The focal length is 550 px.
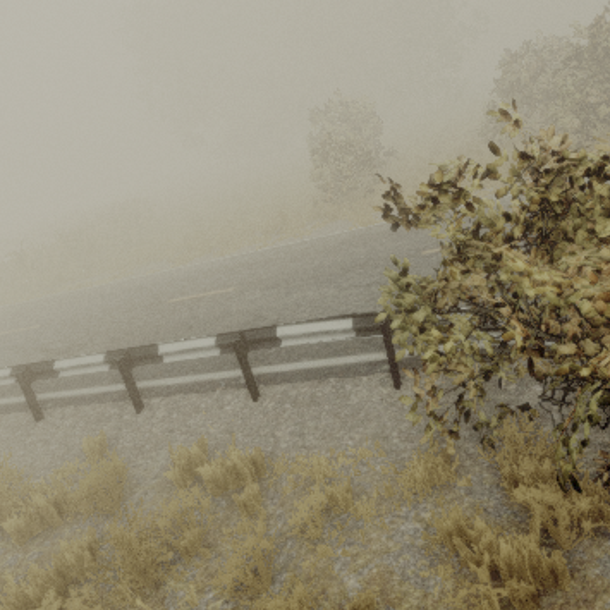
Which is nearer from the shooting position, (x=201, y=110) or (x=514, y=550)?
(x=514, y=550)

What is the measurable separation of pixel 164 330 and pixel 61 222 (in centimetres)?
3442

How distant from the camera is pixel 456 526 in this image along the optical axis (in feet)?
14.6

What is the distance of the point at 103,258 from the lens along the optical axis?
22.9m

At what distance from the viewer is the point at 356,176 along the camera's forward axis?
19.5m

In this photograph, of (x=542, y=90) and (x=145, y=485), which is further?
(x=542, y=90)

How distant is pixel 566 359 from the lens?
380 cm

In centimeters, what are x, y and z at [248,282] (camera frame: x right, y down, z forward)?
(-126, -56, 1205)

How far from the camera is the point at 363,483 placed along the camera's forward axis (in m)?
5.44

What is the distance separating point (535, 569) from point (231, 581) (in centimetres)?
209

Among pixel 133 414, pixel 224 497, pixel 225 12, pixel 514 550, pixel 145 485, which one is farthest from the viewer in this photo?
pixel 225 12

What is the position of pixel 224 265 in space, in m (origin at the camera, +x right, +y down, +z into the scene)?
(-2.18, -1.14, 14.60)

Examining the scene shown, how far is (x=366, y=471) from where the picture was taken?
5579mm

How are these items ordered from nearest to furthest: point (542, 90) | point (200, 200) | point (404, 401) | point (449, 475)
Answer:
point (404, 401), point (449, 475), point (542, 90), point (200, 200)

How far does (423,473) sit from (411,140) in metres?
27.8

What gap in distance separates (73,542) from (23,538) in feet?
3.91

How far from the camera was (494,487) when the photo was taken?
4925 millimetres

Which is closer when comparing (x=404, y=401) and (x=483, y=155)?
(x=404, y=401)

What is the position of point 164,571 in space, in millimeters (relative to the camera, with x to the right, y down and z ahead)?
(-1261, 2304, 5176)
